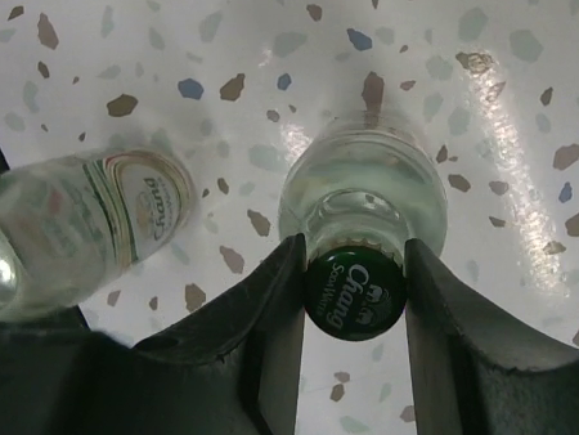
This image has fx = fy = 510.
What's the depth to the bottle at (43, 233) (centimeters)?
~19.0 centimeters
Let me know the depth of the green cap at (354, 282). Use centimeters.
~12.2 centimeters
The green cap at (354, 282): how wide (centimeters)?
~2.0 centimeters
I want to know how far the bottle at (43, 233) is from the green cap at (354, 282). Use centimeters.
~13.7 centimeters
